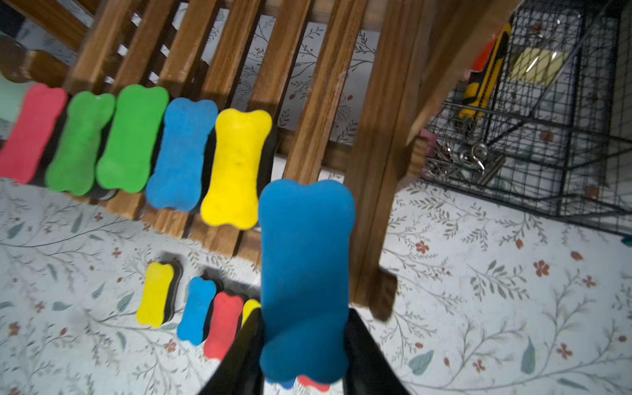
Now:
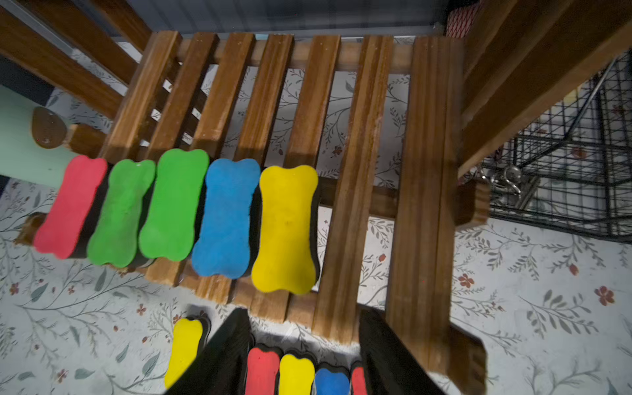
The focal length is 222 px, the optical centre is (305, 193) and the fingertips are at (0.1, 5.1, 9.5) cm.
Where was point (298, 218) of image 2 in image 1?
[249, 159]
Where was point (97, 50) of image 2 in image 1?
out of view
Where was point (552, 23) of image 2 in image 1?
out of view
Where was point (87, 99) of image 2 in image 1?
[46, 25]
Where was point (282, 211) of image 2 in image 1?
[235, 153]
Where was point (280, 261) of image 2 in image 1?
[228, 198]
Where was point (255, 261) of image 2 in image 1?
[205, 197]
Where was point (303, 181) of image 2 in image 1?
[257, 125]
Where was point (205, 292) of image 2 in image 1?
[162, 226]
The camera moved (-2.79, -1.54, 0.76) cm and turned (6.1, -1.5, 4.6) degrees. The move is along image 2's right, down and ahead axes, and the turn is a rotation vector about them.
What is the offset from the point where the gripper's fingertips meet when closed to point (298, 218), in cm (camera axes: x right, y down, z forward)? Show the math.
Same point in image 1: (249, 159)
Lens distortion: small
Corrected for the turn = (249, 159) rotated by (-6.1, 1.5, -4.6) degrees = (254, 187)
Disparity in x = 254 − 298 = -44 px
Pixels from centre = 254 − 305 = -51 px
Depth = (focal length × move right − pixels from centre × move ahead) / disparity = (222 × (-2.79) − (-51) × 0.76) / (-44) = (-619.38 − (-38.76)) / (-44) = -580.62 / (-44) = 13.2 cm
Right of the camera = (x − centre x) × depth / focal length = (298 − 305) × 13.2 / 222 = -0.4 cm
Down from the camera = (y − centre y) × depth / focal length = (218 − 193) × 13.2 / 222 = 1.5 cm
From the fingertips = (right, down, depth) − fingertips = (-0.4, 1.5, 13.2) − (0.1, 5.1, 9.5) = (-0.5, -3.6, 3.7) cm
Between the fingers? no
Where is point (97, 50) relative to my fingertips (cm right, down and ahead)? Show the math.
Same point in image 1: out of view, so can't triangulate
Depth ≈ 18.7 cm
Right of the camera ≈ -17.6 cm
Down from the camera ≈ -11.2 cm
From the fingertips = (right, down, depth) − fingertips = (-17.6, -11.2, 18.7) − (0.1, 5.1, 9.5) = (-17.7, -16.3, 9.2) cm
Between the fingers? no
